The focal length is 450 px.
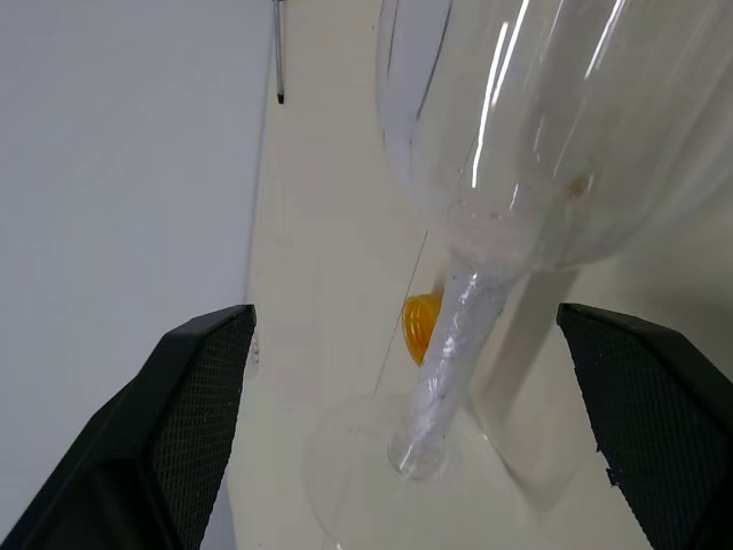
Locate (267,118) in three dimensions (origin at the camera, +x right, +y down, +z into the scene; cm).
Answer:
(-10.2, -17.5, 50.8)

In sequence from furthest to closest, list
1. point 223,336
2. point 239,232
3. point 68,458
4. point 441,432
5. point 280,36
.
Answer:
point 239,232 > point 280,36 > point 441,432 > point 223,336 > point 68,458

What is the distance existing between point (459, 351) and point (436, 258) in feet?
0.247

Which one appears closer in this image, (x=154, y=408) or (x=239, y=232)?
(x=154, y=408)

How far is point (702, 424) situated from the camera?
61mm

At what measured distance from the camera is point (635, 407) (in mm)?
75

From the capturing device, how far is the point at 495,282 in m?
0.119

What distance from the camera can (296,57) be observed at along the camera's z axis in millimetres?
411

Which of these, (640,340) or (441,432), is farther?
(441,432)

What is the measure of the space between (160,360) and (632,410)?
0.078 metres

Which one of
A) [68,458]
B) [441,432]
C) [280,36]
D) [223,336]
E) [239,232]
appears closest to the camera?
[68,458]

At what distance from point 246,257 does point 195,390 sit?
55.8 cm

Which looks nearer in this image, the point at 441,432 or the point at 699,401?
the point at 699,401

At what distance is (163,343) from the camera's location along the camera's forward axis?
7.4 centimetres

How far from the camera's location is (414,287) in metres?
0.230

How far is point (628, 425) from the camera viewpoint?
0.077 metres

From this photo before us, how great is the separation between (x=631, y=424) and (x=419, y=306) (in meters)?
0.104

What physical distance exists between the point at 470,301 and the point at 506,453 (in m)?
0.076

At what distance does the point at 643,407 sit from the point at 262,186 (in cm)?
49.9

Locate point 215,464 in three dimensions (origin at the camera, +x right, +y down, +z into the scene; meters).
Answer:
(-0.024, 0.032, 0.075)

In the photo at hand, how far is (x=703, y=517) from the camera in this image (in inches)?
2.43

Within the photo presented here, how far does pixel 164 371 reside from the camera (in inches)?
2.61

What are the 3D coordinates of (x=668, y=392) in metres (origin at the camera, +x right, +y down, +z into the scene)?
(0.047, 0.018, 0.067)
